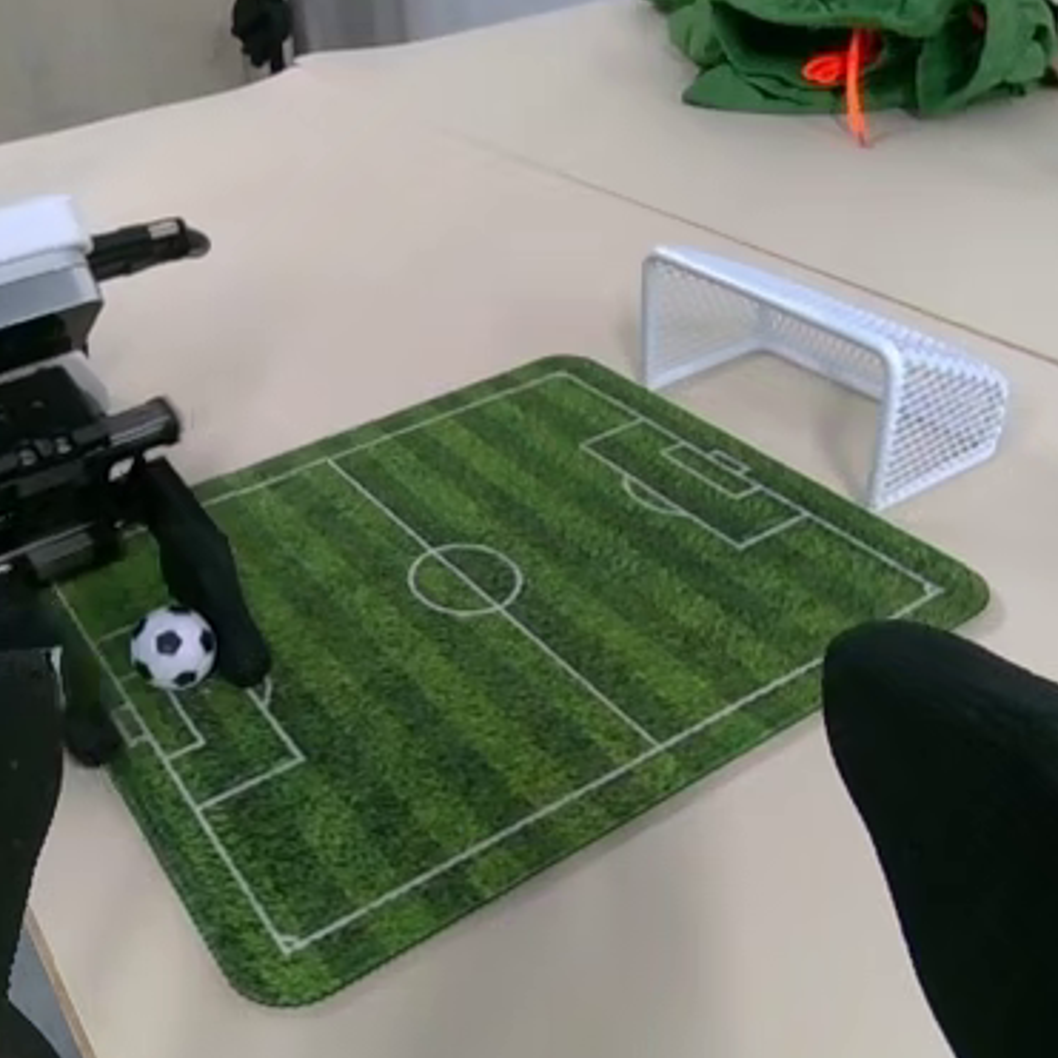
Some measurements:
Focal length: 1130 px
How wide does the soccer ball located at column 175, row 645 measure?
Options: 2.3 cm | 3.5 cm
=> 2.3 cm
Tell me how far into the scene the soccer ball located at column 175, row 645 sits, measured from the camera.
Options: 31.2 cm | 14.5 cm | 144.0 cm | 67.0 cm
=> 31.2 cm
